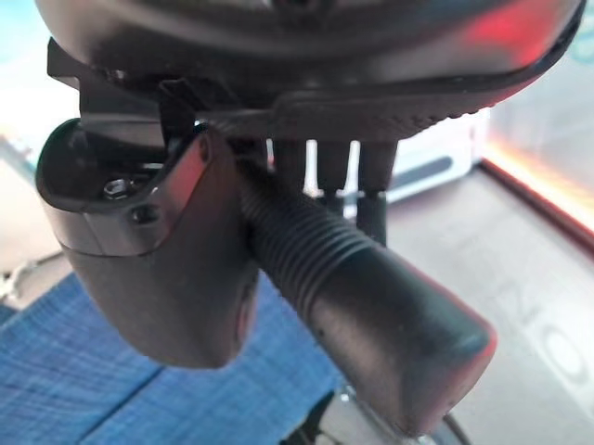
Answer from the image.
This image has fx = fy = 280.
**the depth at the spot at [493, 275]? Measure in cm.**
Around 78.5 centimeters.

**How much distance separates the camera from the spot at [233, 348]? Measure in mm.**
I'd say 87 millimeters.

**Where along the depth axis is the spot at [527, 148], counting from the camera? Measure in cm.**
About 82.6 centimeters.

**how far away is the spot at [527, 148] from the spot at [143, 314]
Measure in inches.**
Straight line: 42.6 inches.

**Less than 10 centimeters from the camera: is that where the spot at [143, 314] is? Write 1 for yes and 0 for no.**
1

